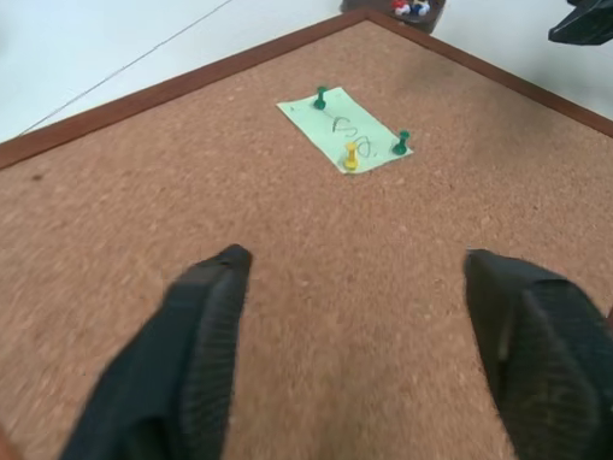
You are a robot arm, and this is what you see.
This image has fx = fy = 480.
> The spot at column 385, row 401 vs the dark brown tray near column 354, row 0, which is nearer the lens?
the spot at column 385, row 401
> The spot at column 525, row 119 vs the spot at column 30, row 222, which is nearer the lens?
the spot at column 30, row 222
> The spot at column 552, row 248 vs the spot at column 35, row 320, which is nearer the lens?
the spot at column 35, row 320
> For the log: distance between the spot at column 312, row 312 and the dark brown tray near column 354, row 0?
35.4 centimetres
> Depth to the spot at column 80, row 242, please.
21.6 centimetres
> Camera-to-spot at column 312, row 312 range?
20.1 centimetres
